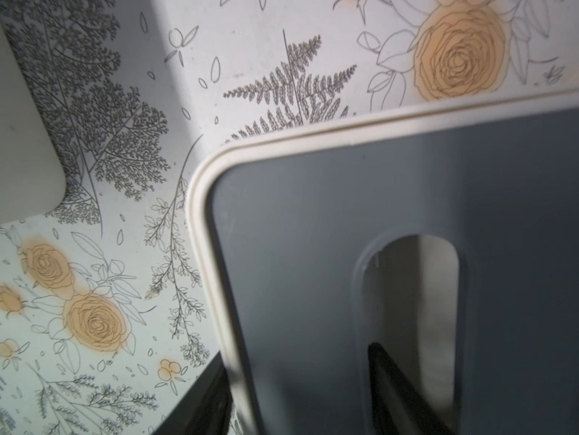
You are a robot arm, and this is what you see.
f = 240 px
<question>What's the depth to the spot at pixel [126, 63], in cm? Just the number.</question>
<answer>11.7</answer>
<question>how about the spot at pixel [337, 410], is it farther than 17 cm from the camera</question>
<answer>nope</answer>
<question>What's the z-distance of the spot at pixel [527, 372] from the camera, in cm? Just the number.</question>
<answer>7.3</answer>
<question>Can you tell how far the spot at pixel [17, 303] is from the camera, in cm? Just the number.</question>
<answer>15.5</answer>
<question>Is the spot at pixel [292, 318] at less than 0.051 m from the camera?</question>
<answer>nope</answer>
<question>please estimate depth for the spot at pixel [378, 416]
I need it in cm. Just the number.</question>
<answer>8.3</answer>
